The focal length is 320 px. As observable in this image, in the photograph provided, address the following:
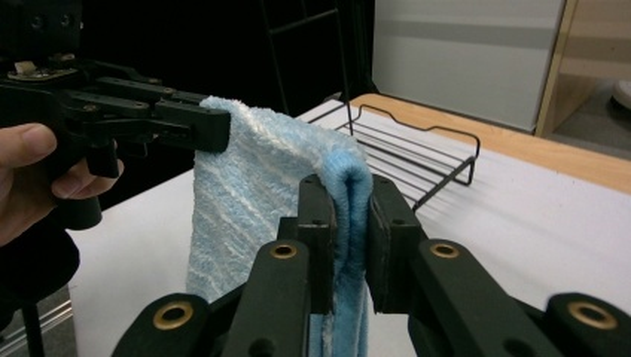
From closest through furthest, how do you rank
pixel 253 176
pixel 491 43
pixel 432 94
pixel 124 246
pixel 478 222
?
pixel 253 176 → pixel 478 222 → pixel 124 246 → pixel 491 43 → pixel 432 94

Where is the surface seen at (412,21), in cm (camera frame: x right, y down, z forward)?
(46.9, -74.9, 153.8)

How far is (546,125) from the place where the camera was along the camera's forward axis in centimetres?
136.1

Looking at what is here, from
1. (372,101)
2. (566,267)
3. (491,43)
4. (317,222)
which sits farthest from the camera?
(491,43)

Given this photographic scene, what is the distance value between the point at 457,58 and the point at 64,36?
156.3cm

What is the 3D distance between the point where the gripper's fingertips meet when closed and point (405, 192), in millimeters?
299

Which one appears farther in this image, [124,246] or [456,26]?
[456,26]

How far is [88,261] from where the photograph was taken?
0.395 m

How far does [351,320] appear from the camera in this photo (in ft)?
0.308

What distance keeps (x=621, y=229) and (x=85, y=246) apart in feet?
1.959

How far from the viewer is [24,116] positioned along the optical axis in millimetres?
162

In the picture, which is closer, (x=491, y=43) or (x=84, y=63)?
(x=84, y=63)

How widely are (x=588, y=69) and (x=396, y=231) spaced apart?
148.8 centimetres

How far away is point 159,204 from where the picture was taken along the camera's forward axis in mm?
466

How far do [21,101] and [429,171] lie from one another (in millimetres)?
391

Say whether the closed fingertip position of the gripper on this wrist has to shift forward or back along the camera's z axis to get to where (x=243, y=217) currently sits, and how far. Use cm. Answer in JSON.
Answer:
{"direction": "forward", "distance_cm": 5.4}

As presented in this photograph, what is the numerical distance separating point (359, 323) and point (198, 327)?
5.8 cm

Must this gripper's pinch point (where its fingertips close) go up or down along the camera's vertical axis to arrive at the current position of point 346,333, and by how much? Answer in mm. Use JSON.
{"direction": "down", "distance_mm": 39}

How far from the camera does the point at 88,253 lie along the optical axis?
0.405 m

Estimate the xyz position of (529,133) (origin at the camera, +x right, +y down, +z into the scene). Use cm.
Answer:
(91.7, -19.3, 137.6)

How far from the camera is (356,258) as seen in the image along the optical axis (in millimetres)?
93

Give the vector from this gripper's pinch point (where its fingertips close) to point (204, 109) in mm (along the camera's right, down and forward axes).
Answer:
(-68, -44, 62)

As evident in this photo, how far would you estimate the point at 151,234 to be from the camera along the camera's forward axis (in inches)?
16.40

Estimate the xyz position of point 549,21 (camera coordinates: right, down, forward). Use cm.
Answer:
(83.0, -55.4, 113.4)

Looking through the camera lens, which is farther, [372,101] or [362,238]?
[372,101]

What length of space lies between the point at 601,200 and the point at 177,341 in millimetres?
423

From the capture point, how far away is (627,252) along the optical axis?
0.280 metres
